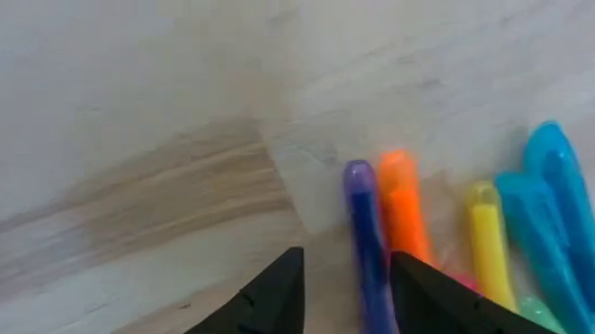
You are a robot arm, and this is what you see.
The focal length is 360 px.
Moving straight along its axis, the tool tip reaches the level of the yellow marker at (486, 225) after 0.011 metres.
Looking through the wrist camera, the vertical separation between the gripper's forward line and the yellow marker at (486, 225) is 0.009 metres up.
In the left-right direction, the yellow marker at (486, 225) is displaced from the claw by 0.045 metres to the right.
